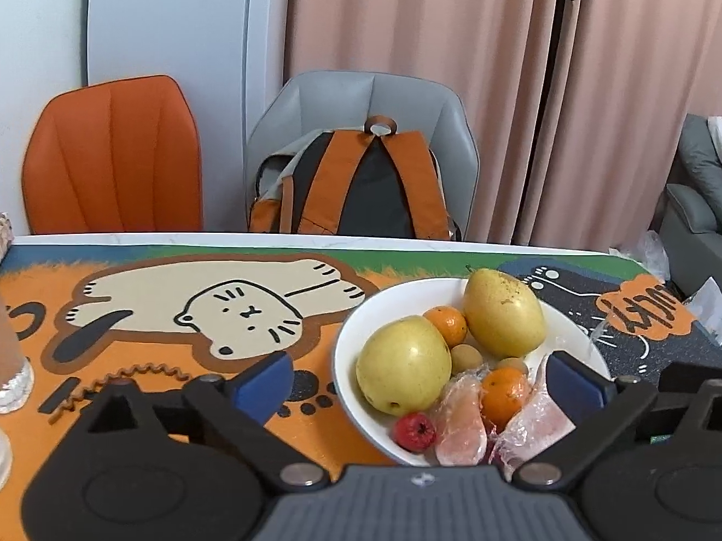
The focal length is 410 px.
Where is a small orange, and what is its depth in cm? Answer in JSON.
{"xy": [454, 322], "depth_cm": 31.7}
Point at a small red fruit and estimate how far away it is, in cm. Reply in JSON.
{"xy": [414, 433], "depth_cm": 23.0}
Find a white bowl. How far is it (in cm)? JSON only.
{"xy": [396, 302], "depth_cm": 33.7}
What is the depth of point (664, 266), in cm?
178.2
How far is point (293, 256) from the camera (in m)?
0.443
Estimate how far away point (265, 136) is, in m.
0.747
